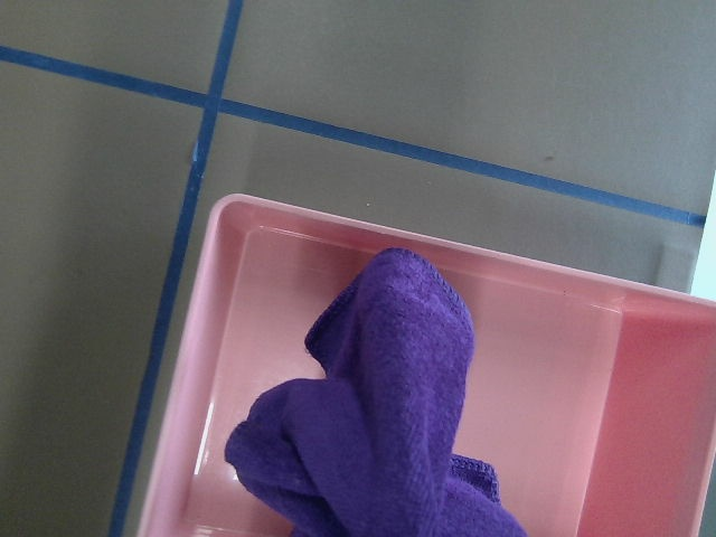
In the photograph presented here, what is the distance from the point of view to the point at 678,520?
349 millimetres

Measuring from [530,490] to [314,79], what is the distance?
357mm

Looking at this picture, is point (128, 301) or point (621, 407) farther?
point (621, 407)

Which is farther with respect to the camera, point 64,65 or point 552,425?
point 552,425

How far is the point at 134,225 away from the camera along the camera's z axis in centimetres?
37.3

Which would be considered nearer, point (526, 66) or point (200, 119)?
point (200, 119)

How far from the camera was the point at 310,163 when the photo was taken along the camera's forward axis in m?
0.387

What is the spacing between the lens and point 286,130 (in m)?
0.385

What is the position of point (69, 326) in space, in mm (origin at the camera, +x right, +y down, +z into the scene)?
(-206, 42, 368)

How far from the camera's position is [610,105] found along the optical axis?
41.8 cm

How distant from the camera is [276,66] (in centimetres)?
38.4

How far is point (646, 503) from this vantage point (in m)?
0.371

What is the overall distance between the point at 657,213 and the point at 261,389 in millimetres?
346

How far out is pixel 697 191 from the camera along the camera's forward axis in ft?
1.402

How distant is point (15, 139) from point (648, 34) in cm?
49.3

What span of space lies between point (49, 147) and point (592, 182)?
1.345ft

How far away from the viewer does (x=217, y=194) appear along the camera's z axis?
1.245 feet

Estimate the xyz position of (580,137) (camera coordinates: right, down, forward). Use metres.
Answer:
(0.177, -0.104, 0.414)

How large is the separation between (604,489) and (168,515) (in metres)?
0.319

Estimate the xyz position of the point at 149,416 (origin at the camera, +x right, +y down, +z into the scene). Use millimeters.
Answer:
(-152, 109, 375)

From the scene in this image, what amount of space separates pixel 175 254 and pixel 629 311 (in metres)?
0.352
